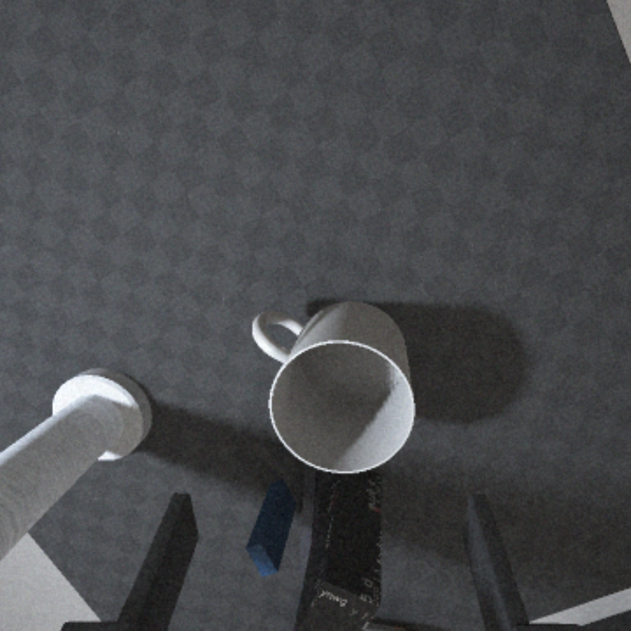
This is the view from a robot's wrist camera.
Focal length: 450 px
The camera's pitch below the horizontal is 72°.
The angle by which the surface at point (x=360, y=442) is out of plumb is 0°.
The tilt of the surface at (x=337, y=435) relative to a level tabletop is 90°.
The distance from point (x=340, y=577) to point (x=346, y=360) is 17.0 cm.
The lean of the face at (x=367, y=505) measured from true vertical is 0°.
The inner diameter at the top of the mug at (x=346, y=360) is 9.6 cm.
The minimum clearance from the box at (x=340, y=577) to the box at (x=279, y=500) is 2.3 cm.
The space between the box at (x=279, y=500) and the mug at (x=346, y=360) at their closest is 10.2 cm.
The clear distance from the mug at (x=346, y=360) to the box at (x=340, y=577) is 5.9 cm.
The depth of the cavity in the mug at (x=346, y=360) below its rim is 10.3 cm.
